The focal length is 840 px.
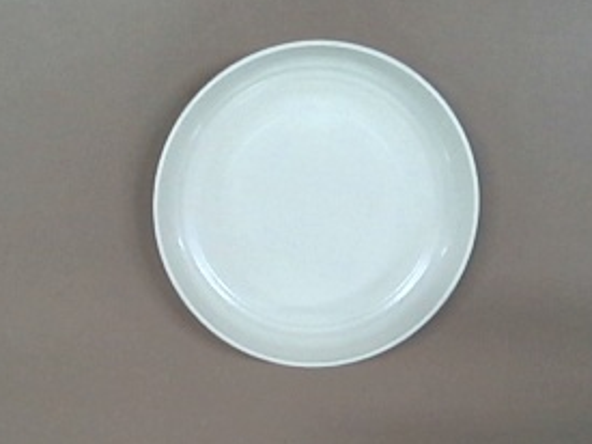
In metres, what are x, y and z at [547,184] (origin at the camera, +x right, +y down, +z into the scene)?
(0.159, -0.023, 0.540)

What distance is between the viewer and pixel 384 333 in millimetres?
533

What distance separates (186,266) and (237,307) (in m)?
0.043

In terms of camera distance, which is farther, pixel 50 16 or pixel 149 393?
pixel 149 393

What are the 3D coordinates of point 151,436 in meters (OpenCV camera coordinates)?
(-0.099, 0.146, 0.554)

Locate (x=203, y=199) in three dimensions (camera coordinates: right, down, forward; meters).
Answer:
(-0.058, -0.013, 0.525)

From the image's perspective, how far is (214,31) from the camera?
0.518m

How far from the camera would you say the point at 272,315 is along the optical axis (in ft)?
1.765

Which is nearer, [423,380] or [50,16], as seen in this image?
[50,16]

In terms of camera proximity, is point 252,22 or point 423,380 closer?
point 252,22

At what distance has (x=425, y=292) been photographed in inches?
20.89

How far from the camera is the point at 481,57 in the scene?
52.7 cm

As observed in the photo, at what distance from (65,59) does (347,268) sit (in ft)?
0.708

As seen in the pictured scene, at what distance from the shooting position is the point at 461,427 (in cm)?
56.1

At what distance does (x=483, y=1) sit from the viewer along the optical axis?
52.2 centimetres

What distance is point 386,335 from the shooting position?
0.532 m

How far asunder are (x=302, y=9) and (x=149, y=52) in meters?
0.095

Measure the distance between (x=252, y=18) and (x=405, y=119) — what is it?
0.110 metres

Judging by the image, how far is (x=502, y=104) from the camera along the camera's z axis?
1.744 ft

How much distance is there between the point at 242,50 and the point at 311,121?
0.059 metres

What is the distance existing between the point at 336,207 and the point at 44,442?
254mm
